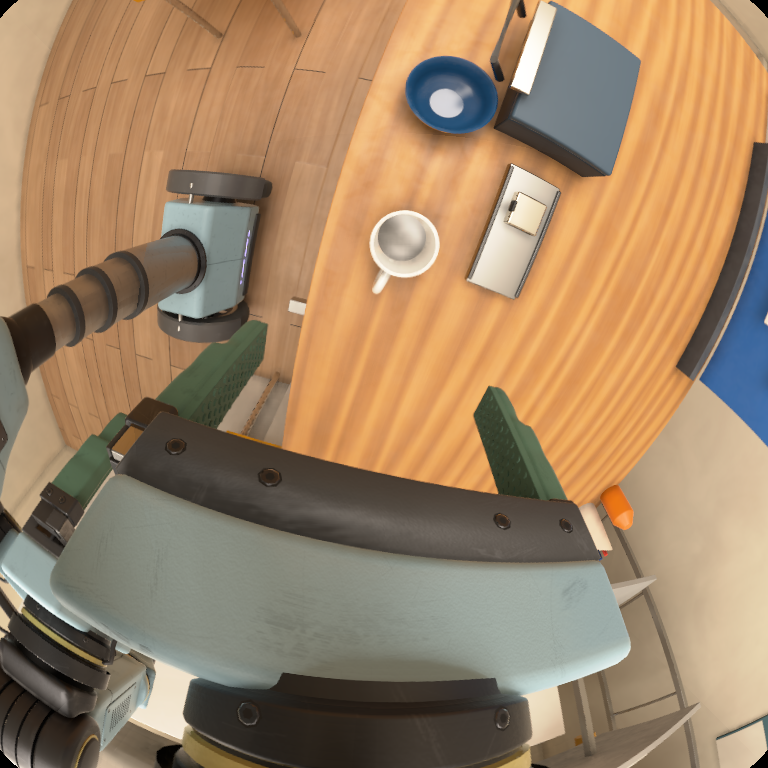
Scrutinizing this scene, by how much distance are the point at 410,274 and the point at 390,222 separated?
9.9cm

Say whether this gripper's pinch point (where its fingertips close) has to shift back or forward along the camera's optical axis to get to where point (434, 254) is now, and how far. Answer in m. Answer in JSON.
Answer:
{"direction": "forward", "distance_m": 0.177}

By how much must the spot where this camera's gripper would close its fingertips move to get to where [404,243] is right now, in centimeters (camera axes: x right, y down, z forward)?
(3.0, -18.1, 24.4)

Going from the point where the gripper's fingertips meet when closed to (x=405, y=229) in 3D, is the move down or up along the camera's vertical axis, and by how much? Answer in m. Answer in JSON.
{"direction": "up", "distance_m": 0.197}

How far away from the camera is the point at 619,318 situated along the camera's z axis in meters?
0.442

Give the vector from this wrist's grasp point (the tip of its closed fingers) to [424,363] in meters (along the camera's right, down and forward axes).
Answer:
(0.067, -0.026, 0.345)

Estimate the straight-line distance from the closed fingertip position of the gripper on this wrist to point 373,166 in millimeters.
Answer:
337

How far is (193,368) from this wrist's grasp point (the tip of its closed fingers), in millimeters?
84

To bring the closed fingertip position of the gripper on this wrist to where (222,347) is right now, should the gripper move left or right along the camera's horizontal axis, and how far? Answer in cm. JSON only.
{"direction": "left", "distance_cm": 5.8}

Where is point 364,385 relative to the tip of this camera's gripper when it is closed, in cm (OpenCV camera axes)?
(-2.9, 0.8, 36.8)

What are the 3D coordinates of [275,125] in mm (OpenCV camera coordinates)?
(-386, -919, 830)

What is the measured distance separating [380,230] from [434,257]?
0.104 m

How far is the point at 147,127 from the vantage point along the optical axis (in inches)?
29.60

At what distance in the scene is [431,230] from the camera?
1.059 ft

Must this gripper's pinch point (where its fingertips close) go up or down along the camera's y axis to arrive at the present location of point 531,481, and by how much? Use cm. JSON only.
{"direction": "down", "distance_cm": 4.0}

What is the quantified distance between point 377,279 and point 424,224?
94 millimetres

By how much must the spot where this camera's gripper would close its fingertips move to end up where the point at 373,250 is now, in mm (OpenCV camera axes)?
(-8, -140, 176)

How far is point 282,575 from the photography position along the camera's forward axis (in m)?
0.041

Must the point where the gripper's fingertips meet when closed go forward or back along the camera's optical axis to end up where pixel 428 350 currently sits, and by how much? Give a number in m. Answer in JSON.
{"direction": "forward", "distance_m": 0.333}

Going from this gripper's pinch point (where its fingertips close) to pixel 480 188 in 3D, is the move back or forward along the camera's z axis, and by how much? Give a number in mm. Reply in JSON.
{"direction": "forward", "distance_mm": 205}
